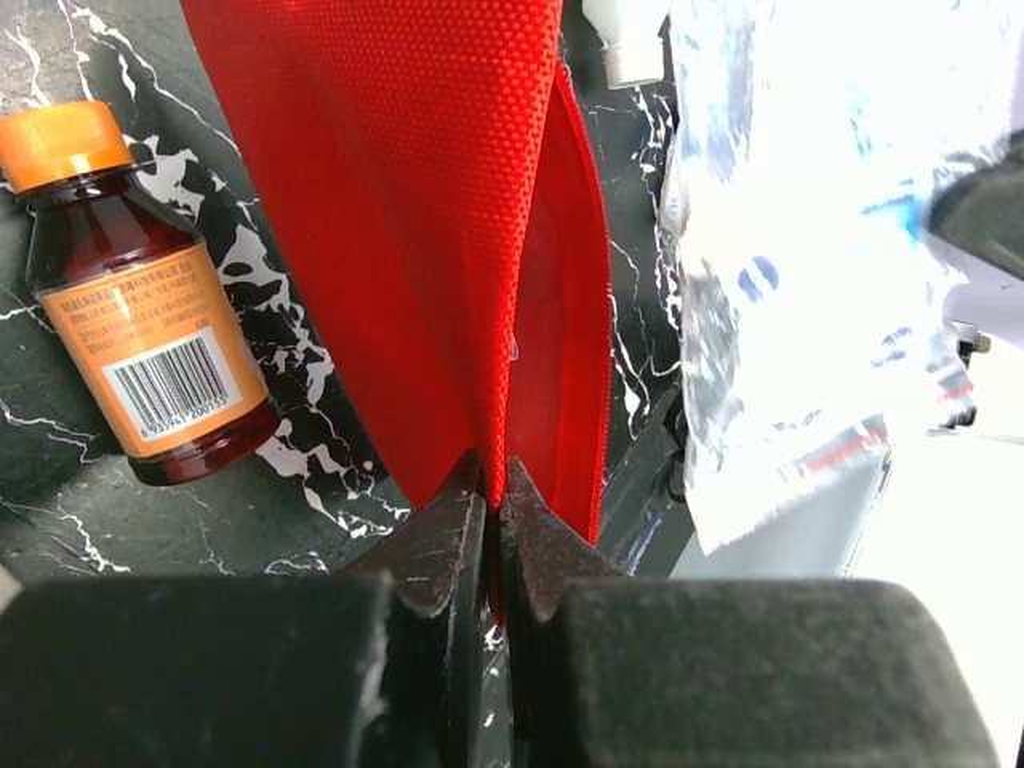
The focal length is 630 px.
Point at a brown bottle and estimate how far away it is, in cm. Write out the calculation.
Location: (122, 276)
Edge pixels: (29, 110), (229, 462)
Span in the image = sqrt((229 - 29)^2 + (462 - 110)^2) = 405 px
Real span ≈ 9.8 cm
Depth = focal length * real span / span in the image = 630 * 9.8 / 405 = 15.2 cm
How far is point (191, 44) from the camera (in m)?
0.194
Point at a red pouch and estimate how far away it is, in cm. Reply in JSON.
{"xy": [410, 135], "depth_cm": 9.9}
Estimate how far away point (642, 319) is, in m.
0.397
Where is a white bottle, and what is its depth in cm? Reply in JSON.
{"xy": [628, 24], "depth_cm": 30.0}
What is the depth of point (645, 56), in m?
0.308
